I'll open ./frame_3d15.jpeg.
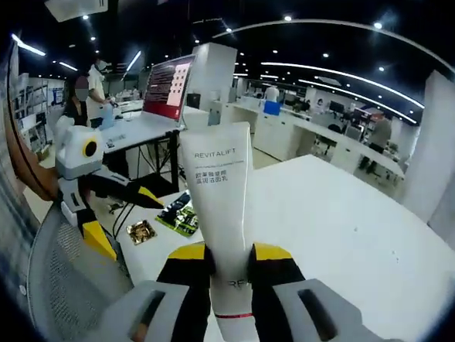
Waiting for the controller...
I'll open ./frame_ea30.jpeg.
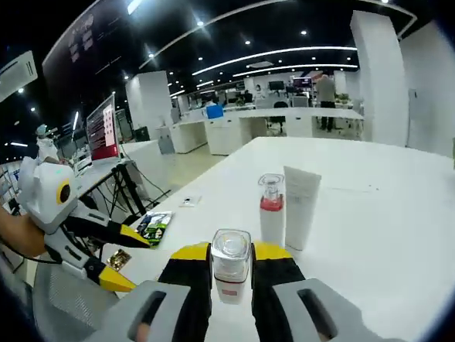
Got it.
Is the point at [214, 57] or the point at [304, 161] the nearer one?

the point at [304, 161]

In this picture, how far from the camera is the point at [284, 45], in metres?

3.584 meters

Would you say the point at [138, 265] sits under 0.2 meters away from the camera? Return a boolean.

false

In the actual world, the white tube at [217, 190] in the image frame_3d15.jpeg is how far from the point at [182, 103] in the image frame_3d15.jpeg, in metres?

0.446 meters

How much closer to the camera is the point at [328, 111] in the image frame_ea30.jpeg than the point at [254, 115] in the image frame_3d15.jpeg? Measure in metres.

1.607 meters

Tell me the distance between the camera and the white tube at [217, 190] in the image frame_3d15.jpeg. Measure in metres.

0.091 meters

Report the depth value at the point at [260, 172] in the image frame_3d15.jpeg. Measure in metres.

0.708 meters

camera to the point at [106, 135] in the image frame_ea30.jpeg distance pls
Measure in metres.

0.480 meters

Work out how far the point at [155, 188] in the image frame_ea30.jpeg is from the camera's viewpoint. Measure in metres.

2.029 meters

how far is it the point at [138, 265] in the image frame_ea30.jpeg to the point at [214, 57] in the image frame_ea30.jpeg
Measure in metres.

5.577 meters

